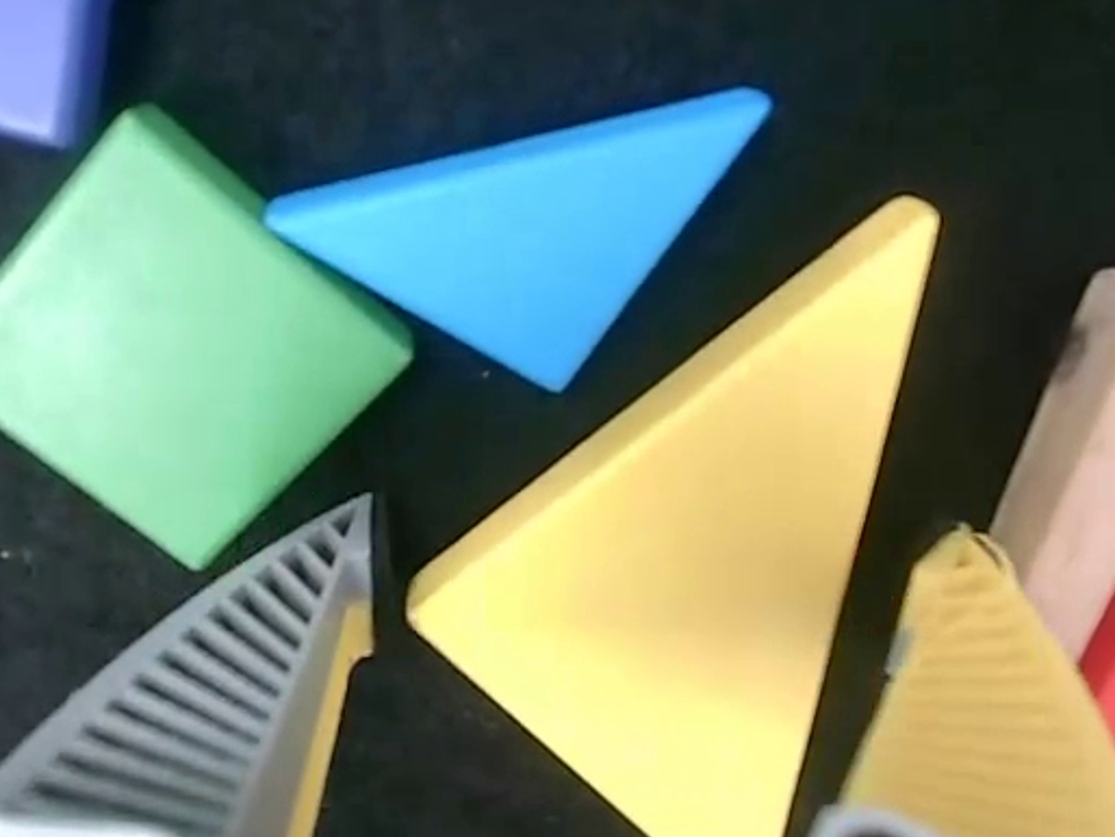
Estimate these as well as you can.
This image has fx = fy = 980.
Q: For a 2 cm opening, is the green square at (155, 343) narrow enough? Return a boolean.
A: False
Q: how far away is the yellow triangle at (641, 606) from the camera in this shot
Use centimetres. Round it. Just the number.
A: 11
